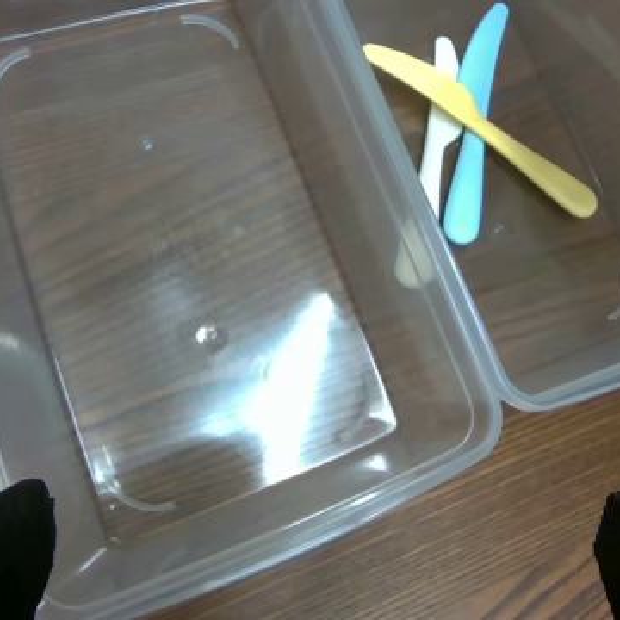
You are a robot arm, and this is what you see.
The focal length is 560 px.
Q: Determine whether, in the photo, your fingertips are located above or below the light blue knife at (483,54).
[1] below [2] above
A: 1
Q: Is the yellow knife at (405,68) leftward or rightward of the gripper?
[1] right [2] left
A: 1
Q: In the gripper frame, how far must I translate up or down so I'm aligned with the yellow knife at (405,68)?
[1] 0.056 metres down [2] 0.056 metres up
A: 2
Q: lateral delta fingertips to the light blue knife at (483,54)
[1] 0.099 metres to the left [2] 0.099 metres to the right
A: 2
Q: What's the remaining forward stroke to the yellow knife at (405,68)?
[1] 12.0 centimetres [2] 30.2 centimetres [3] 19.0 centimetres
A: 2
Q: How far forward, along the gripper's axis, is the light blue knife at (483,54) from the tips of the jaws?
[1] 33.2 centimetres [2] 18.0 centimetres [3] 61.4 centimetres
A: 1
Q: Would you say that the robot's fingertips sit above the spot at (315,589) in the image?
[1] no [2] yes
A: 2
